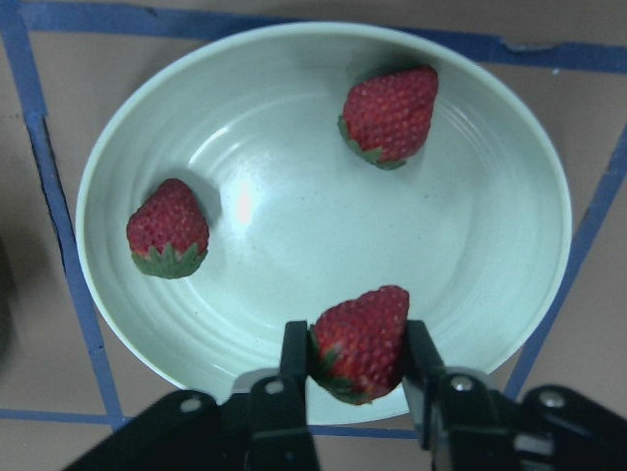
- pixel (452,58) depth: 0.14 m
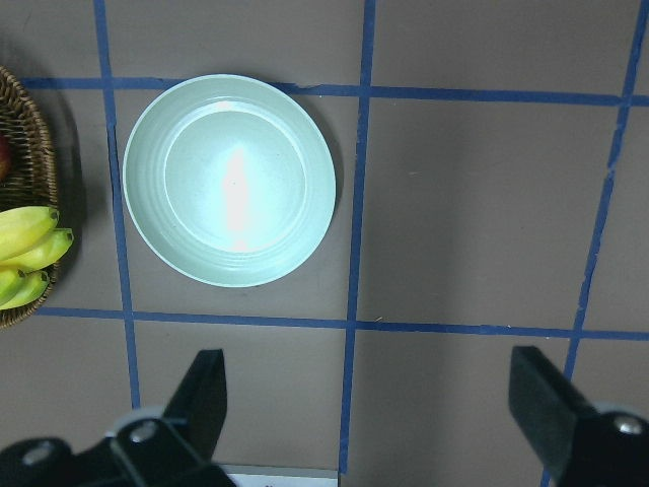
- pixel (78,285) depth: 0.50 m
